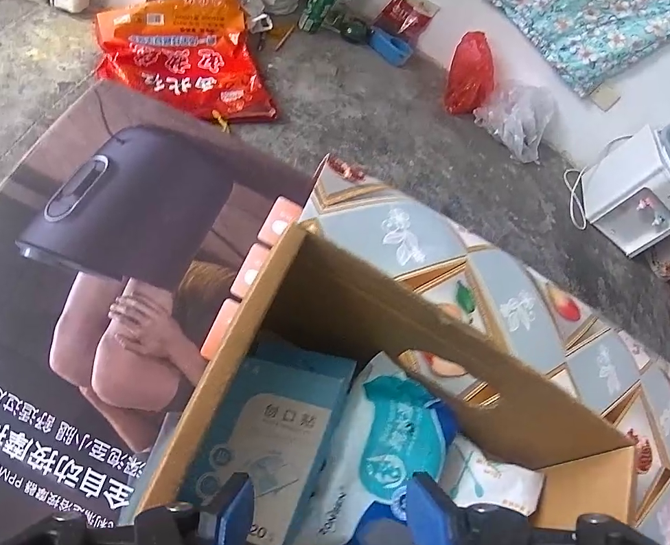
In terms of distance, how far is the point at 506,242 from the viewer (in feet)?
4.241

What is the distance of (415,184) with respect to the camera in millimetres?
1239

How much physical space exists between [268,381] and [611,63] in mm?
1572

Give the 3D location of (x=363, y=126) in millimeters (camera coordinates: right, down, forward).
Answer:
(72, -375, 1269)

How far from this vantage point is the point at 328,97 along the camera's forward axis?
4.165 feet

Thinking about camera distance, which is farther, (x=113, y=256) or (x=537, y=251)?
(x=537, y=251)

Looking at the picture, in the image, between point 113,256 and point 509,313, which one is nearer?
point 113,256

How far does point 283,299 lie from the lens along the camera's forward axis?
306 millimetres

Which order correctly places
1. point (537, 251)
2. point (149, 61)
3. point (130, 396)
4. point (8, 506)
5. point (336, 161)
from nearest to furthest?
point (8, 506)
point (130, 396)
point (336, 161)
point (149, 61)
point (537, 251)

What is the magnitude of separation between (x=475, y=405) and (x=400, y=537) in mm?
113

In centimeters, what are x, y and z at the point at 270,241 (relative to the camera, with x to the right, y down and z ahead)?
(-5.6, -2.8, 44.6)

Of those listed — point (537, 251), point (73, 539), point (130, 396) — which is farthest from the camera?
point (537, 251)

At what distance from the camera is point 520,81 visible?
5.012 ft

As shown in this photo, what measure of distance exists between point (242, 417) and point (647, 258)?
1.834 metres

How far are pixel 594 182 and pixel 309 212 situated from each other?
1494 mm

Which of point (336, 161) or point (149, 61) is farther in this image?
point (149, 61)

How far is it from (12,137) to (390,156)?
2.836 feet

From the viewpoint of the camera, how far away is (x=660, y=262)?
1637 millimetres

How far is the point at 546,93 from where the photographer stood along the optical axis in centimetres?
150.5

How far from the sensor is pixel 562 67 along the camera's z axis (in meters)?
1.436

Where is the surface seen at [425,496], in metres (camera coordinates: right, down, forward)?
(0.022, 0.053, 0.112)

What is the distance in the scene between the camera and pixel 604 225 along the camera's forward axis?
5.138 feet

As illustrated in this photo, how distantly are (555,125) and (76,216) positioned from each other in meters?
1.626
